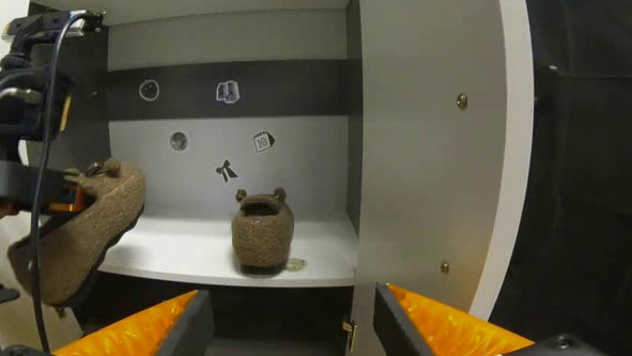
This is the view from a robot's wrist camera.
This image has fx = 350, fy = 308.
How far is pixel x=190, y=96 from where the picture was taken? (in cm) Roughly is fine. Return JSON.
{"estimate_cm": 63}

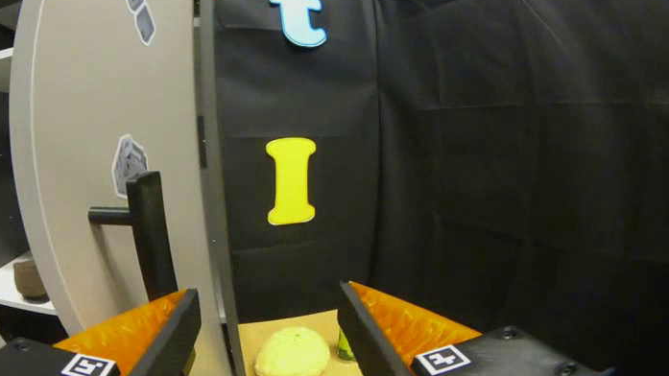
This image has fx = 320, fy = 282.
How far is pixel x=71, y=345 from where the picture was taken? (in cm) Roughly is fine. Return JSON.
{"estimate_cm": 6}

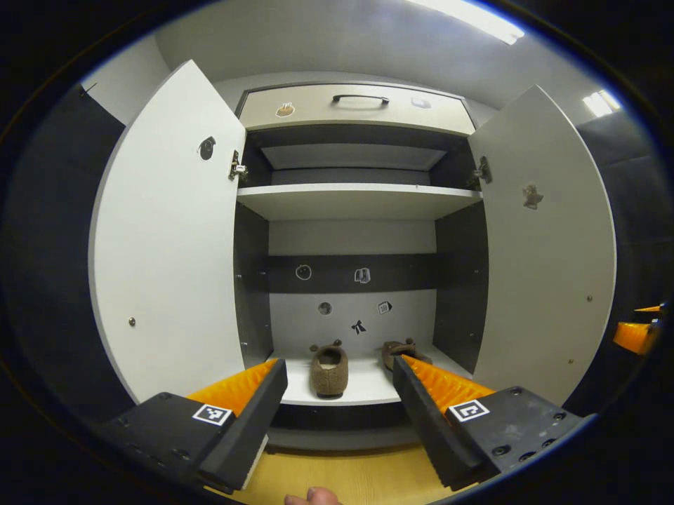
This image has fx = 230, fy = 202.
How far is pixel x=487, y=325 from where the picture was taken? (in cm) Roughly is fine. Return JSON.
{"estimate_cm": 34}

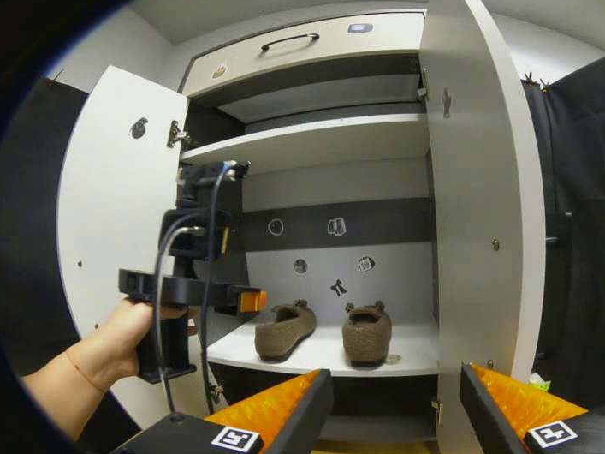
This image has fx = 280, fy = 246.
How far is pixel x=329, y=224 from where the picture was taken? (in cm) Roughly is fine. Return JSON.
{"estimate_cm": 71}

